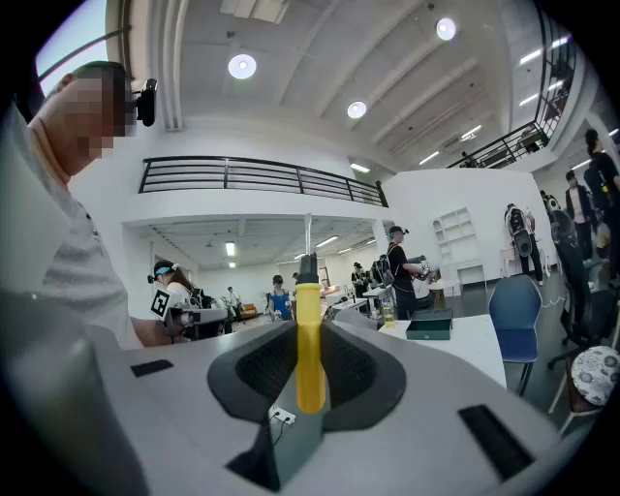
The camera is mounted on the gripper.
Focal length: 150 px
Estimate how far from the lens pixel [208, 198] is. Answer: Somewhere near 191.8 cm.
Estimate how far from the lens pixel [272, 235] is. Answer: Somewhere near 394.5 cm.
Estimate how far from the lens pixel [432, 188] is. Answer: Somewhere near 298.2 cm.
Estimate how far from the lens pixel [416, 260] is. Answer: Somewhere near 283.8 cm.
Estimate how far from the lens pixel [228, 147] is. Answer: Somewhere near 247.5 cm.
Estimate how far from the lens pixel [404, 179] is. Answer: Somewhere near 363.3 cm.
